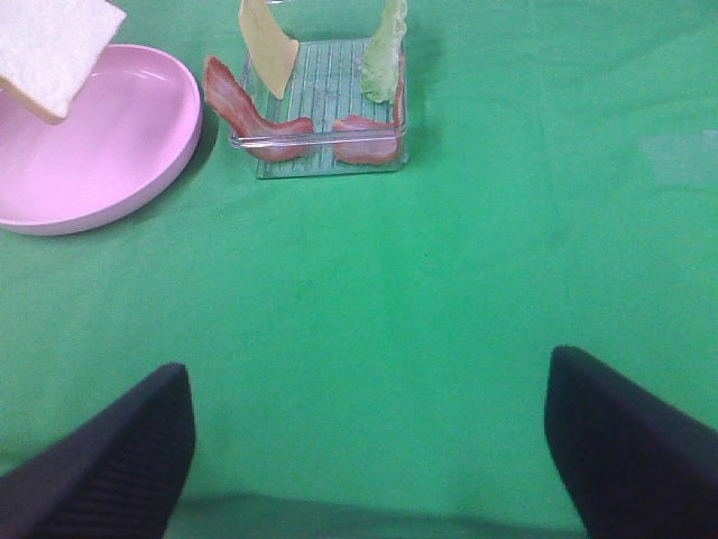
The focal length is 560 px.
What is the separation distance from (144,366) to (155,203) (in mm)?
138

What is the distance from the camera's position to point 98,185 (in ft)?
1.484

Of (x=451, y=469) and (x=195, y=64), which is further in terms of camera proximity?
(x=195, y=64)

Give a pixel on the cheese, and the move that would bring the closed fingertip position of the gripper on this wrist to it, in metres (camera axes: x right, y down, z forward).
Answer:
(267,46), offset (-0.079, -0.206, 0.369)

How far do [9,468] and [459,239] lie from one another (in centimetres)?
31.5

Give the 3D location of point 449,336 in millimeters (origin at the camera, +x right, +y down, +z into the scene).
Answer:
(57, 55, 353)

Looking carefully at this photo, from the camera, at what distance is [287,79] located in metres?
0.513

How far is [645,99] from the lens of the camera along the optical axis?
1.474 feet

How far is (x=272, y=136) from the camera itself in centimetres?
44.0

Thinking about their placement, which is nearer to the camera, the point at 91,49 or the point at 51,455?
the point at 51,455

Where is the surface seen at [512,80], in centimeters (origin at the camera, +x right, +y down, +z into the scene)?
(13.0, -14.3, 47.8)

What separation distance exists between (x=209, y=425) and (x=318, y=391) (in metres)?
0.068

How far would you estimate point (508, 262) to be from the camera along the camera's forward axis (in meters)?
0.378

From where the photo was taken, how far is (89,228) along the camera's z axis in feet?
1.381

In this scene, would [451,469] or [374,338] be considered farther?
[374,338]

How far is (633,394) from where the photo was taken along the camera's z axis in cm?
9.4

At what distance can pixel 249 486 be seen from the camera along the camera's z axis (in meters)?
0.317

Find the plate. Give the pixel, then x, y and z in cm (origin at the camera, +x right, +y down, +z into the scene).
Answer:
(102,147), at (-21.6, -8.5, 47.7)

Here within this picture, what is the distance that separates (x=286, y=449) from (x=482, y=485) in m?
0.111
